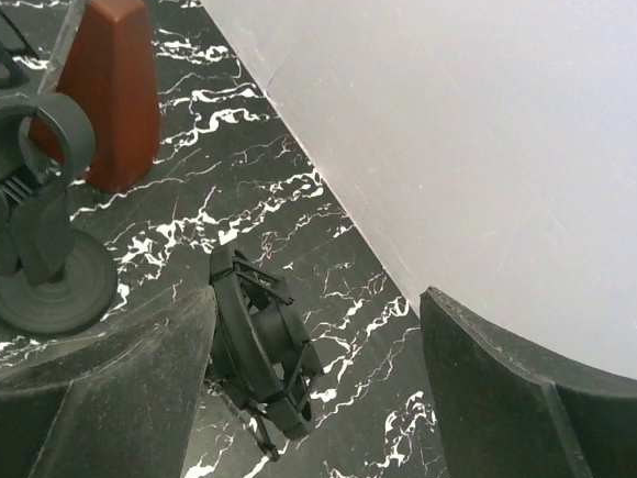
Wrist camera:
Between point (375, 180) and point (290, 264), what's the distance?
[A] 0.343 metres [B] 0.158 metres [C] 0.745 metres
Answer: B
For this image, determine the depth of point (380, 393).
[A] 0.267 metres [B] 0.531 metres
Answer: B
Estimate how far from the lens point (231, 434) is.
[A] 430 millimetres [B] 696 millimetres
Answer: A
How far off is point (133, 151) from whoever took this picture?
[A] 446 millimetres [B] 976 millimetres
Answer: A
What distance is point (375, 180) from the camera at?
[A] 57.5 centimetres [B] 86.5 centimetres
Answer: A
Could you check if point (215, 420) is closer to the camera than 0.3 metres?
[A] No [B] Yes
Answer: A
